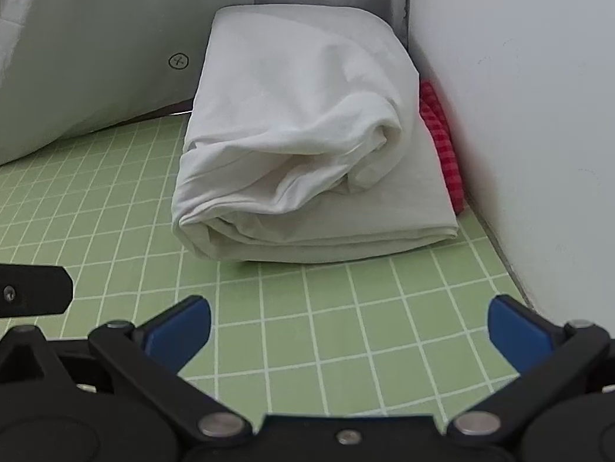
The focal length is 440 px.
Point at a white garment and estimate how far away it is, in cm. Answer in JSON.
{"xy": [309, 158], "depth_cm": 32.8}
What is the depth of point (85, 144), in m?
0.584
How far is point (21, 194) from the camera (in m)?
0.487
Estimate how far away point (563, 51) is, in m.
0.241
